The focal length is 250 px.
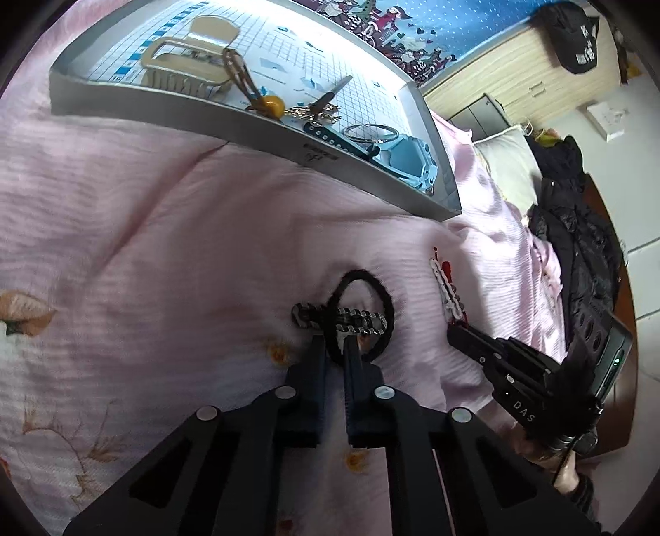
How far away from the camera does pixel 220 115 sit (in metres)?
0.100

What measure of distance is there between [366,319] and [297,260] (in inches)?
2.05

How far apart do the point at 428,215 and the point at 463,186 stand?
0.148 metres

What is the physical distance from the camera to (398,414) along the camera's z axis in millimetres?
63

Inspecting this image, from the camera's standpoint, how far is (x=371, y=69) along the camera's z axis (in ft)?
0.854

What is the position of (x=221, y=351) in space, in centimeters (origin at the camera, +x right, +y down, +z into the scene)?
(-4.3, 2.8, 8.9)

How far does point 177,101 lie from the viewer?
8.3cm

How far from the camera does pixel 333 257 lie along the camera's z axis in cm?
14.3

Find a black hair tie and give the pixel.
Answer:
(385,302)

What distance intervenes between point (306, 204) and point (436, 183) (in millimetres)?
181

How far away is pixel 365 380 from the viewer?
0.273 feet

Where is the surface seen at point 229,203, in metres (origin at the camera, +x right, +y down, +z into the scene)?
(-0.050, -0.037, 0.114)

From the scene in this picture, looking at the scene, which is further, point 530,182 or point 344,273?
point 530,182

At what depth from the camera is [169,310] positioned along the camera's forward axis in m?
0.085

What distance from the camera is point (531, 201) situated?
0.659 m

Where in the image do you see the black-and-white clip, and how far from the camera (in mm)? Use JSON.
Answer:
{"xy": [342, 319], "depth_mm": 132}

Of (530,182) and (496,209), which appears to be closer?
(496,209)

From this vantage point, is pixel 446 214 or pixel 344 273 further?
pixel 446 214

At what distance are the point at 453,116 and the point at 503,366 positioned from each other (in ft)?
4.397
